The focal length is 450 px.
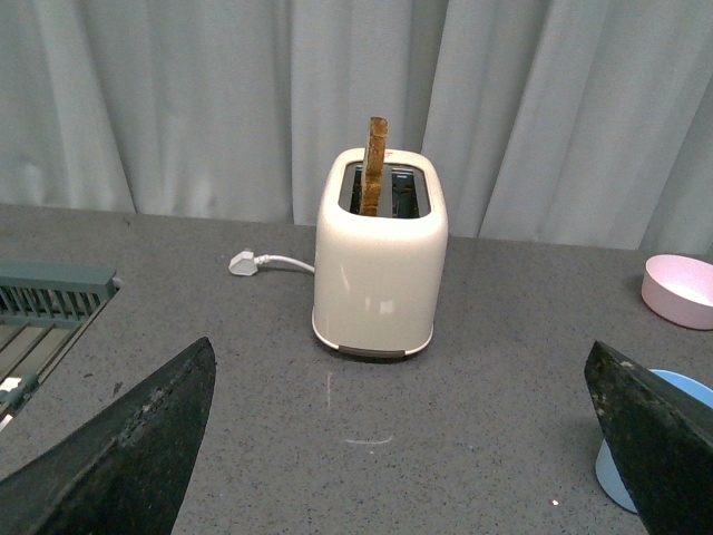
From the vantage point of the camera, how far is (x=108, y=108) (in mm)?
660

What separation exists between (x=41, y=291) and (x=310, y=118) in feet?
1.43

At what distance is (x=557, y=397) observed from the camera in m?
0.45

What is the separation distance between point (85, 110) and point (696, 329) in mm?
888

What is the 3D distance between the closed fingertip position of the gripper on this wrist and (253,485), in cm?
31.3

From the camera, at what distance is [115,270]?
0.60 m

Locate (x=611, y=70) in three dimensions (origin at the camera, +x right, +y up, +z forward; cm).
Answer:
(33.3, 26.5, 57.5)

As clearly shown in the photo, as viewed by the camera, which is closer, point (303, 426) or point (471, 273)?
point (303, 426)

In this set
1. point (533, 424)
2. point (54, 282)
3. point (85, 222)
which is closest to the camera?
point (533, 424)

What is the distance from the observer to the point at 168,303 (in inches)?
21.61

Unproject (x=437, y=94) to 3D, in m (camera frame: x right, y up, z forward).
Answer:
(0.110, 0.243, 0.599)

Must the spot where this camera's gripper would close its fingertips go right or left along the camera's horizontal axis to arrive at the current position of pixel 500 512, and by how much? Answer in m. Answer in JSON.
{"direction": "right", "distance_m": 0.105}

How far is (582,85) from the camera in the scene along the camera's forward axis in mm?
576

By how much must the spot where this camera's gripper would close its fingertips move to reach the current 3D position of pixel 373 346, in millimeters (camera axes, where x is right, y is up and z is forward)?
(8, -56, 359)

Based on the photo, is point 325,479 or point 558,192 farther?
point 558,192

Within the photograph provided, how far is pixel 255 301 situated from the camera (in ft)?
1.83

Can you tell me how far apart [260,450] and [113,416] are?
0.34 metres

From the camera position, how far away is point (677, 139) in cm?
61.5

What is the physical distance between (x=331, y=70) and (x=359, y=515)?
20.94 inches

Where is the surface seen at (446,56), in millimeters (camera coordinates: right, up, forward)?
(117, 282, 572)

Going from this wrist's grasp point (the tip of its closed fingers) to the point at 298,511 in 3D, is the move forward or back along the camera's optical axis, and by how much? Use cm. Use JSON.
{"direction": "forward", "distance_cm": 24.2}

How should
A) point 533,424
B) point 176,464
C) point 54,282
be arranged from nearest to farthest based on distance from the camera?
point 176,464 < point 533,424 < point 54,282

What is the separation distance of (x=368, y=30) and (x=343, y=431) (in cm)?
48.7

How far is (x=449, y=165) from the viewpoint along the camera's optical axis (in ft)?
2.17

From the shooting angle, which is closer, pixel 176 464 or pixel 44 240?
pixel 176 464

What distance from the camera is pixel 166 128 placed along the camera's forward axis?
677mm

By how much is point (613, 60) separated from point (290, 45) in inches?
16.69
